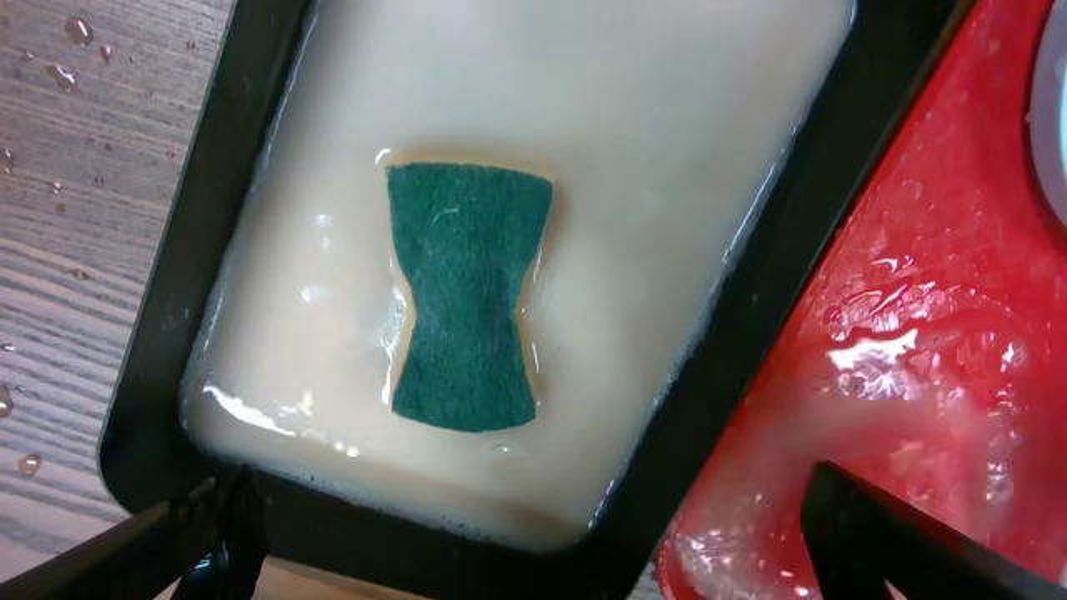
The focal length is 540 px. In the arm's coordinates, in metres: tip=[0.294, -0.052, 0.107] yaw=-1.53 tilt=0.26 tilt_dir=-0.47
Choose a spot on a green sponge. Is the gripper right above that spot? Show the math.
Green sponge: pixel (470, 295)
Where the gripper would land: (496, 334)
Offset right in the picture ≈ -0.008 m
Offset up in the picture ≈ 0.014 m
Picture right, in the arm's axes = (cos(yaw), sin(yaw)) = (cos(-1.53), sin(-1.53)) = (0.041, -0.999)
Picture up, in the arm's axes = (-sin(yaw), cos(yaw)) = (0.999, 0.041)
Move = offset right × picture right + offset up × picture up = -0.008 × (0.041, -0.999) + 0.014 × (0.999, 0.041) = (0.014, 0.009) m
New position = tip + move = (0.294, -0.052) + (0.014, 0.009) = (0.308, -0.043) m
Length of the move = √(0.014² + 0.009²) = 0.017 m
Lined up (within 0.02 m)? 0.017 < 0.02, so yes
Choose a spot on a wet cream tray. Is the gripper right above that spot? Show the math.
Wet cream tray: pixel (701, 135)
Where the gripper would land: (496, 334)
Offset right in the picture ≈ 0.076 m
Offset up in the picture ≈ 0.069 m
Picture right, in the arm's axes = (cos(yaw), sin(yaw)) = (cos(-1.53), sin(-1.53)) = (0.041, -0.999)
Picture up, in the arm's axes = (-sin(yaw), cos(yaw)) = (0.999, 0.041)
Move = offset right × picture right + offset up × picture up = 0.076 × (0.041, -0.999) + 0.069 × (0.999, 0.041) = (0.072, -0.073) m
New position = tip + move = (0.294, -0.052) + (0.072, -0.073) = (0.366, -0.125) m
Length of the move = √(0.072² + (-0.073)²) = 0.103 m
Lined up (within 0.02 m)? 0.103 ≥ 0.02, so no
